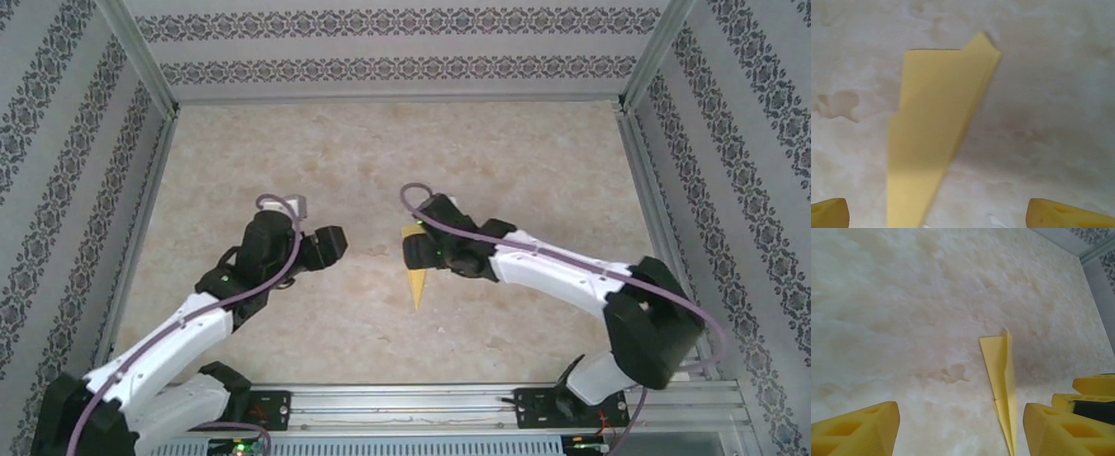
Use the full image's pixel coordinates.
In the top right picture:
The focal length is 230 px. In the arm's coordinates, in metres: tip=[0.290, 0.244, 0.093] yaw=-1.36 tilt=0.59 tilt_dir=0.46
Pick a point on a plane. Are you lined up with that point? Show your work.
Plane: at (930, 140)
Spot straight below the gripper: (954, 183)
Offset right in the image ≈ -0.018 m
Offset up in the image ≈ 0.034 m
Image right, in the arm's axes = (cos(yaw), sin(yaw)) = (cos(-1.36), sin(-1.36)) = (0.209, -0.978)
Image up, in the arm's axes = (-sin(yaw), cos(yaw)) = (0.978, 0.209)
Move = offset right · image right + offset up · image up = -0.018 · (0.209, -0.978) + 0.034 · (0.978, 0.209) = (0.029, 0.025) m
Target = tip + move = (0.290, 0.244) + (0.029, 0.025) = (0.319, 0.269) m
Length of the move = √(0.029² + 0.025²) = 0.038 m
Lined up (within 0.02 m)? 0.038 ≥ 0.02, so no
